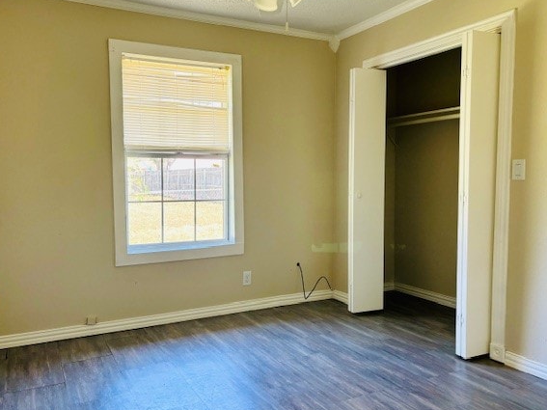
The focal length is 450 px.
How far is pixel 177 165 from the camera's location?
3.86 meters

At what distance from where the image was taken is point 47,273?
11.1 ft

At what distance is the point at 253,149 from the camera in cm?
414

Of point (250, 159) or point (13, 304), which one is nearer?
point (13, 304)

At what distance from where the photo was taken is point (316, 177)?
4.51 m

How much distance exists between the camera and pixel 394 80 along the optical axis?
491cm

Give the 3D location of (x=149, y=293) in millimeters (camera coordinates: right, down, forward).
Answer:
(-1035, 738, 3773)

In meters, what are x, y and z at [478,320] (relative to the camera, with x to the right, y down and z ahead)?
(1.36, 0.76, 3.01)

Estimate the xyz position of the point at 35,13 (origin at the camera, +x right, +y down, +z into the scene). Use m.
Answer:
(-1.72, -1.39, 3.28)

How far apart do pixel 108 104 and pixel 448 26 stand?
2.62m

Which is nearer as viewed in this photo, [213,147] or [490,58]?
[490,58]

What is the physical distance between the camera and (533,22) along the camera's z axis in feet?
9.06

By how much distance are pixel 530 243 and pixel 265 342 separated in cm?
191

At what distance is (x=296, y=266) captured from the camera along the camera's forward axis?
4.45 meters

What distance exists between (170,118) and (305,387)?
7.72 ft

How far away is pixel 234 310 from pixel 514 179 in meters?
2.51

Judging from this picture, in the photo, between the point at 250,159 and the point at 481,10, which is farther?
the point at 250,159

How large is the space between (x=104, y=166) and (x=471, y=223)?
2700 millimetres

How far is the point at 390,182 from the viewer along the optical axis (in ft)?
16.1

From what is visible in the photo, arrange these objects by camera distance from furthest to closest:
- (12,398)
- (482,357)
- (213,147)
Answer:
(213,147) > (482,357) > (12,398)

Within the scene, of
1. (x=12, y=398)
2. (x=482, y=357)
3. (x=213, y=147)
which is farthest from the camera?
(x=213, y=147)

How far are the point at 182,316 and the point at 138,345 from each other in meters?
0.62

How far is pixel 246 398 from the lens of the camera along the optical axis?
8.34 ft
